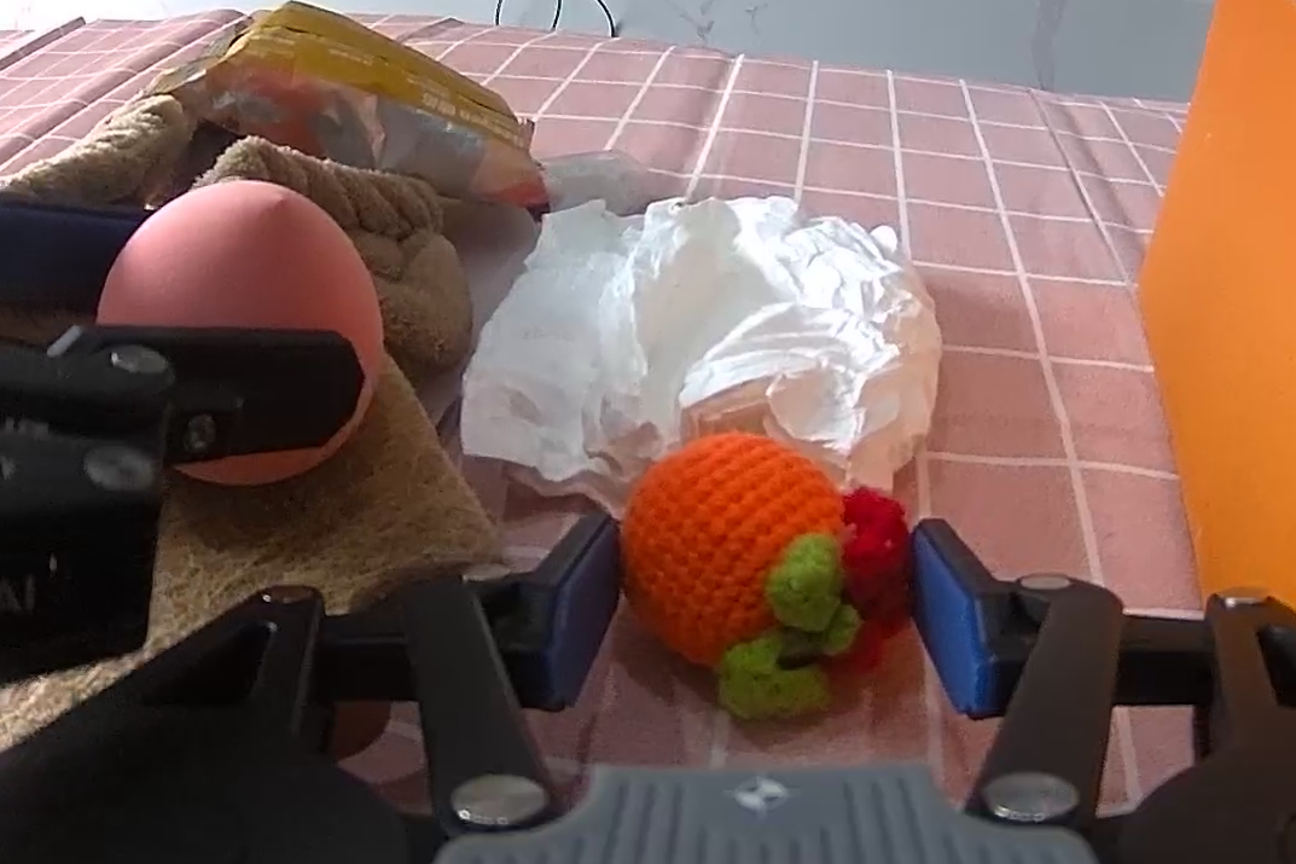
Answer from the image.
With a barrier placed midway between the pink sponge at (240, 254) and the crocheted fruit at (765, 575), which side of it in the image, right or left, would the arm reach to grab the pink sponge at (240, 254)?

left

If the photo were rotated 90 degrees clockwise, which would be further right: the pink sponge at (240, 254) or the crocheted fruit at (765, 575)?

the pink sponge

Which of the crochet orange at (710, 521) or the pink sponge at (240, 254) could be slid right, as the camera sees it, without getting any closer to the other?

the crochet orange

